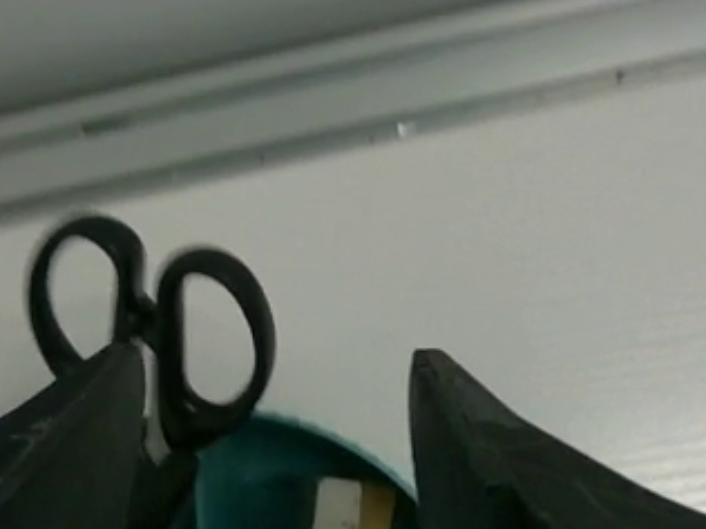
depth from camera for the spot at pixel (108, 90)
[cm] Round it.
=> It's roughly 41 centimeters from the lens.
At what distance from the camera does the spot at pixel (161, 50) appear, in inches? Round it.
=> Depth: 15 inches.
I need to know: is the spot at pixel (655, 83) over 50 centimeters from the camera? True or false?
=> False.
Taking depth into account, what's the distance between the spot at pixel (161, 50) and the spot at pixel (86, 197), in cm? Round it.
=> About 8 centimeters apart.
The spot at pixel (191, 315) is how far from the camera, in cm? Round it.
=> About 33 centimeters from the camera.
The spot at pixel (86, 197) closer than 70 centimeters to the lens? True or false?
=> True.
